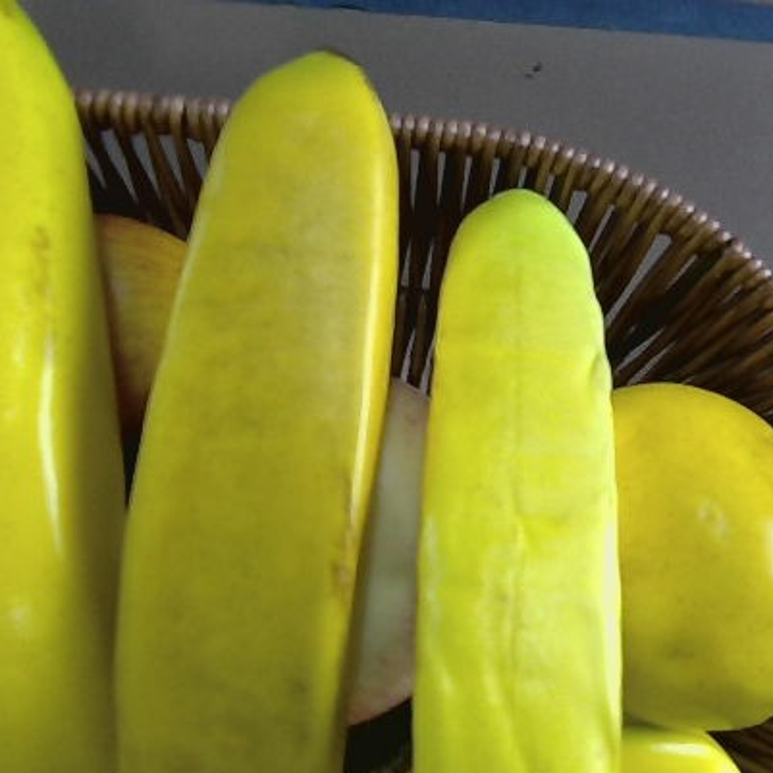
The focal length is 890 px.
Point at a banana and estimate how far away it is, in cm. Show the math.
Position in the image: (270, 390)
Edge pixels: (136, 476), (366, 502)
Size in pixels = sqrt((366 - 136)^2 + (502 - 476)^2) = 231 px
True size ≈ 3.8 cm
Depth = focal length * true size / size in pixels = 890 * 3.8 / 231 = 14.6 cm
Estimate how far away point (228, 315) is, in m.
0.15
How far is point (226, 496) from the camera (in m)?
0.14
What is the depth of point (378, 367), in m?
0.15
